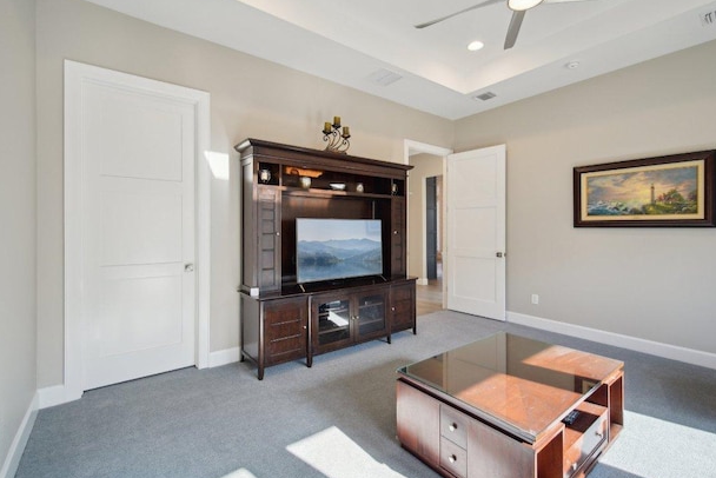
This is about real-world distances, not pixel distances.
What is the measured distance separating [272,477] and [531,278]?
3.80m

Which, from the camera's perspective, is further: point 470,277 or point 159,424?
point 470,277

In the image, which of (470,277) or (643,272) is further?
(470,277)

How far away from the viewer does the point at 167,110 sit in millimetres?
2960

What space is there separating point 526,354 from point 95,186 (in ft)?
11.0

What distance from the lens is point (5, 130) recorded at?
71.6 inches

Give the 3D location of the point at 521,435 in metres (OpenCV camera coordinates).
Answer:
(0.66, 0.79, 1.39)

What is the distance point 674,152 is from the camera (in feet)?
10.7

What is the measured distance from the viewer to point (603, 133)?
3.72 m

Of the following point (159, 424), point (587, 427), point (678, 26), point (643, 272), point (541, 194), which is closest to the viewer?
point (587, 427)

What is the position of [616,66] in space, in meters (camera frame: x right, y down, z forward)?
(2.71, -1.81, 3.54)

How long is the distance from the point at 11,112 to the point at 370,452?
274 cm

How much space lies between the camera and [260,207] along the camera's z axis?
3072 millimetres

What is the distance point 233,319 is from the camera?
3281 mm

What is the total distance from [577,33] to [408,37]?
1623 mm

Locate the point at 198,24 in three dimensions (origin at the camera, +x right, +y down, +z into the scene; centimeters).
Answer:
(-132, -179, 285)

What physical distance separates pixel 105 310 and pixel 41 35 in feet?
6.64

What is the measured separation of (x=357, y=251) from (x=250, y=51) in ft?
7.33

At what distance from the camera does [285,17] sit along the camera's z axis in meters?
2.80

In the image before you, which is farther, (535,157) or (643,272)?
(535,157)

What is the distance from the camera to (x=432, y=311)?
5154mm

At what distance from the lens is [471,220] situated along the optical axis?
16.2 feet

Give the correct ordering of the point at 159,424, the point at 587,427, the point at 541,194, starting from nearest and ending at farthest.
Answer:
the point at 587,427, the point at 159,424, the point at 541,194
